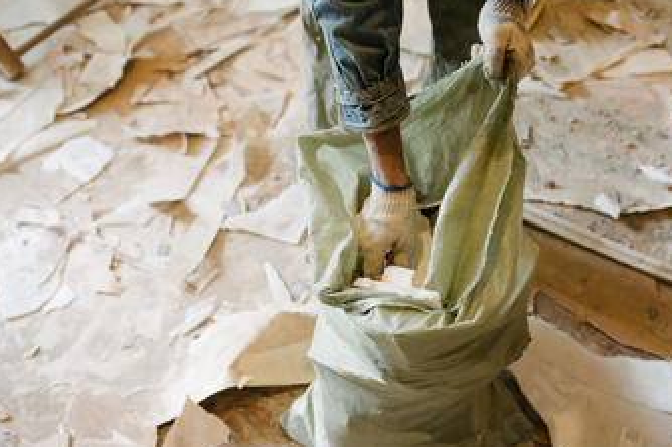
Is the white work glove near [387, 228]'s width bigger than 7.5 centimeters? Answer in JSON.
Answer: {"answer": true}
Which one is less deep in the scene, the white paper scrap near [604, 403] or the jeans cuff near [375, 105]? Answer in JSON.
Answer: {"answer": "jeans cuff"}
